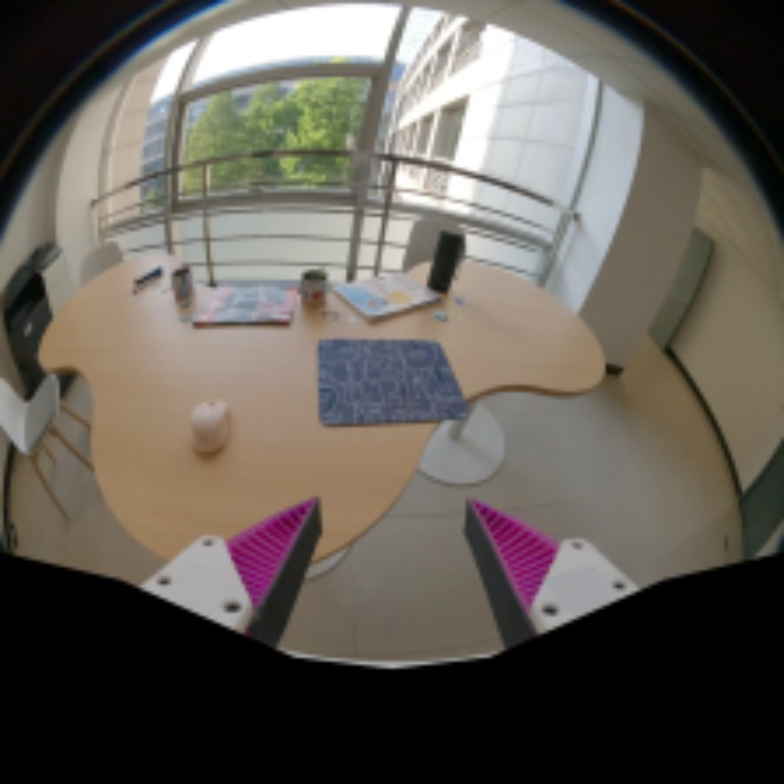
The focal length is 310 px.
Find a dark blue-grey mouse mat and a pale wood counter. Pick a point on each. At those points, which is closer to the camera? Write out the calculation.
Dark blue-grey mouse mat: pixel (386, 379), depth: about 64.7 cm
Pale wood counter: pixel (211, 491), depth: about 40.8 cm
Comparison: 40.8 < 64.7
Closer: pale wood counter
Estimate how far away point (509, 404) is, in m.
1.76
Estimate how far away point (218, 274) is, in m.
2.02
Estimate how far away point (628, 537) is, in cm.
116.1
